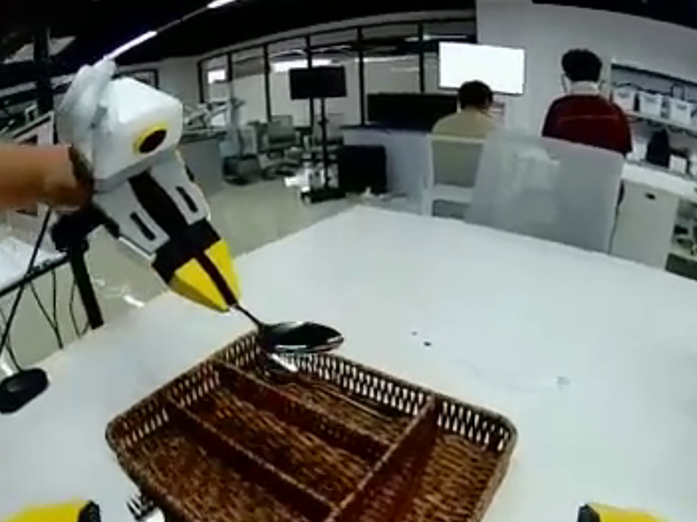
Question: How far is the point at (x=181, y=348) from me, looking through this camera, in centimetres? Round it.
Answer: It's roughly 60 cm from the lens.

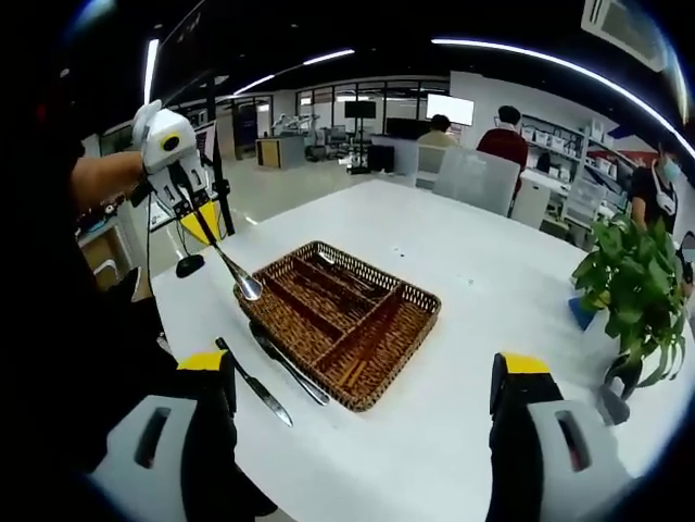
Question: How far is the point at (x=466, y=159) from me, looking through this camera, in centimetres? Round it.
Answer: It's roughly 107 cm from the lens.

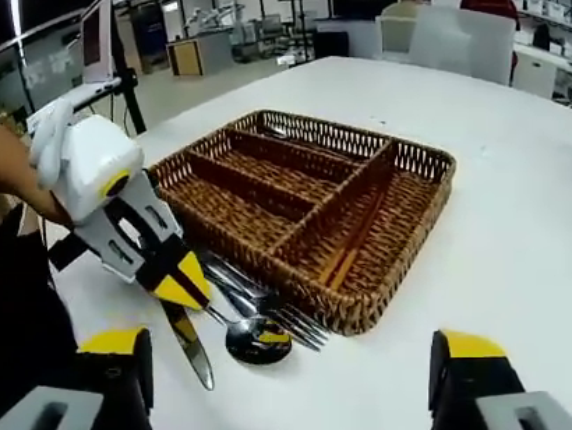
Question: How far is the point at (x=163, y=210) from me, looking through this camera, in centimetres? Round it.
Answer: It's roughly 25 cm from the lens.

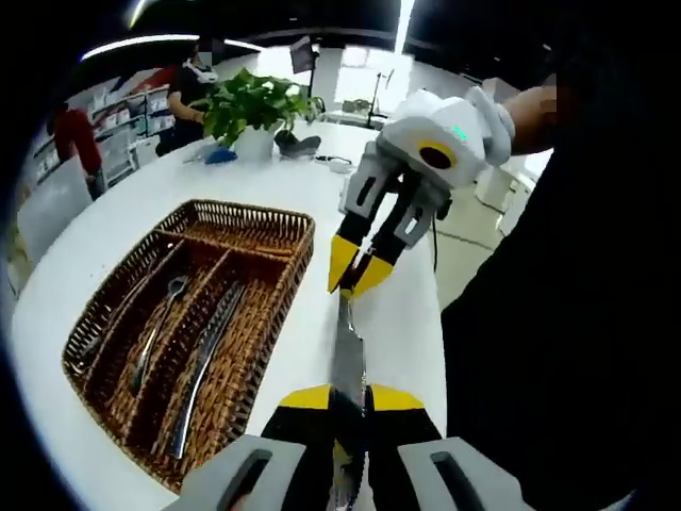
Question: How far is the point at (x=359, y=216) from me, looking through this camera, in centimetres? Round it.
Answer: It's roughly 18 cm from the lens.

